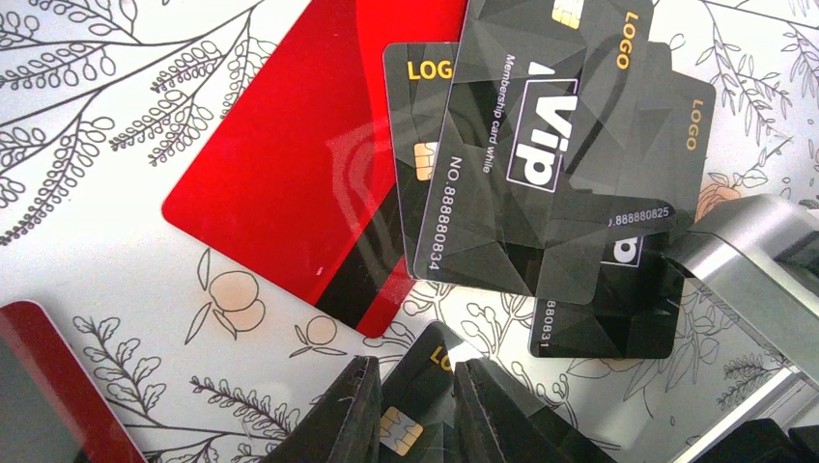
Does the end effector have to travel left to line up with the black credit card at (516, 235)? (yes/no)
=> No.
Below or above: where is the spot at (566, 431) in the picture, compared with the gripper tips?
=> The spot at (566, 431) appears below the gripper tips in the picture.
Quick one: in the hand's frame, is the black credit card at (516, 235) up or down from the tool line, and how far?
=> The up/down offset of the black credit card at (516, 235) from the tool axis, in the gripper's own frame, is 25 mm up.
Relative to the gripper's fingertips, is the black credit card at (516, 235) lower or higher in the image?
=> In the image, the black credit card at (516, 235) appears higher than the gripper's fingertips.
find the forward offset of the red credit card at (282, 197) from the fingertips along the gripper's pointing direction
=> 10 mm more.
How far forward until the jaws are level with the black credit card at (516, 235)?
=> Something like 24 mm.
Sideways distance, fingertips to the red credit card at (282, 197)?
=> Roughly 29 mm to the left for the red credit card at (282, 197).
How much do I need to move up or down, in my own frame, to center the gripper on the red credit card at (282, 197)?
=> You need 41 mm up.
